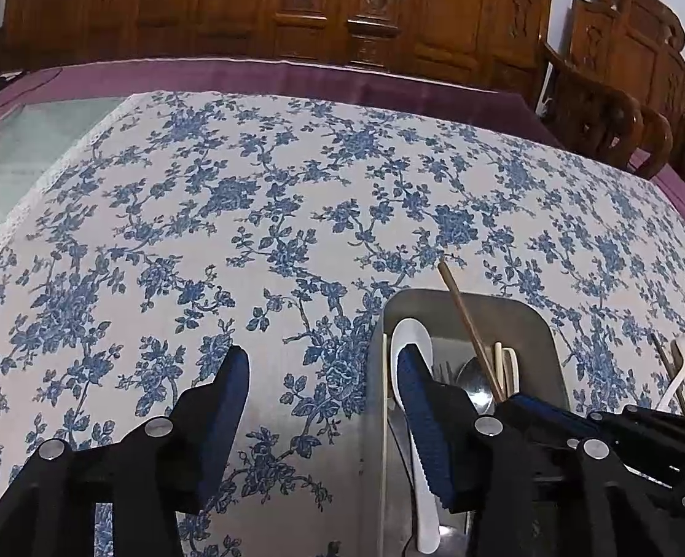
> Check: the blue floral tablecloth @ (214,222) nearer than 17 cm to camera? (Y/N)
N.
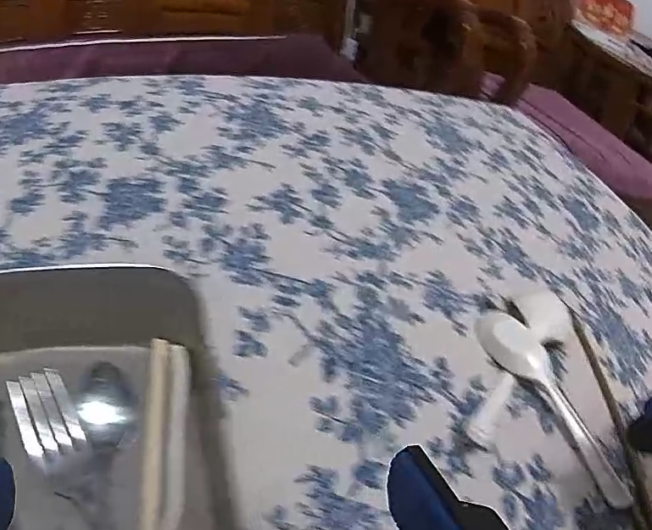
> Check: the fork @ (42,416) nearer than 25 cm to camera? (Y/N)
Y.
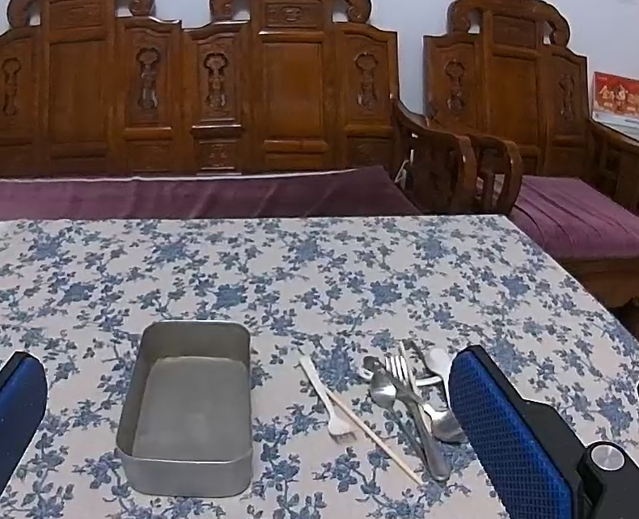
> Check: the carved wooden sofa @ (120,117) nearer than 200 cm to camera? (Y/N)
Y.
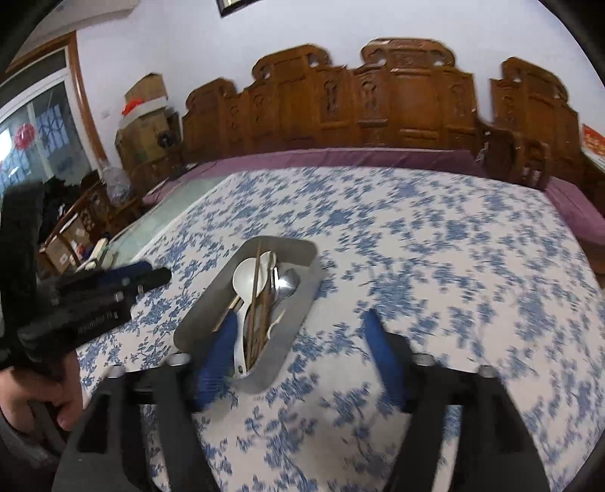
> Check: pixel (346,187) nearer than 23 cm to camera? (Y/N)
N.
